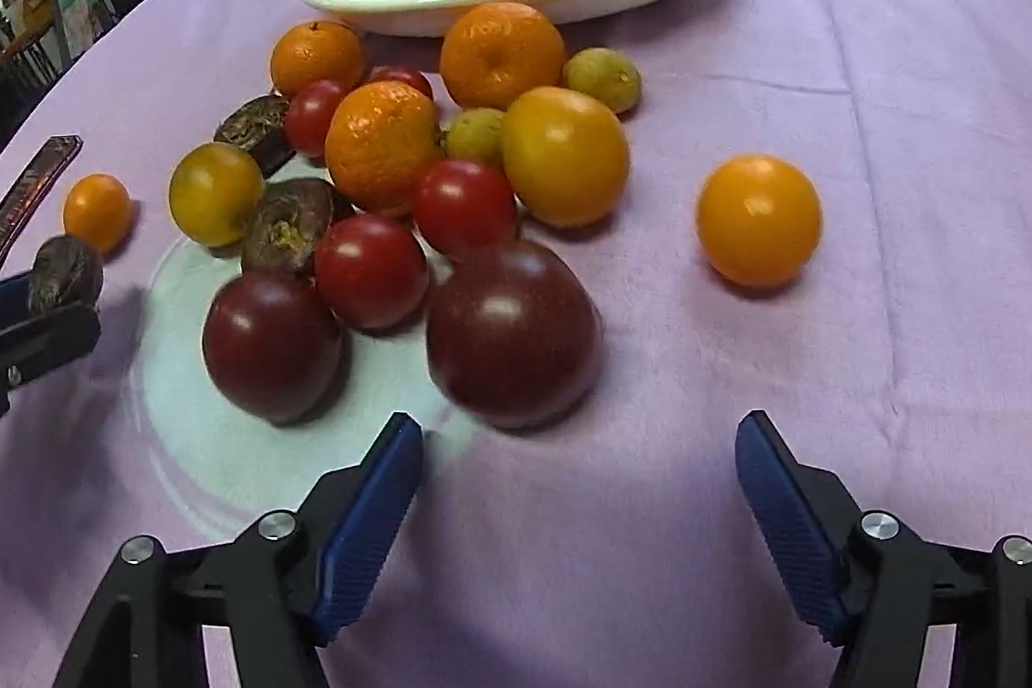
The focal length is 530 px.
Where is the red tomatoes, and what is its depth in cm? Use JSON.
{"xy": [369, 272], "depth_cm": 12.5}
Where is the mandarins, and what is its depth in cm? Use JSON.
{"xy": [384, 146], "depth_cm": 14.1}
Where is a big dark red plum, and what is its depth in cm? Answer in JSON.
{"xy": [512, 332], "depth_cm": 10.1}
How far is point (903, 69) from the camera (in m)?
0.200
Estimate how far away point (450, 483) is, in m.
0.117
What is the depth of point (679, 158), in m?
0.174
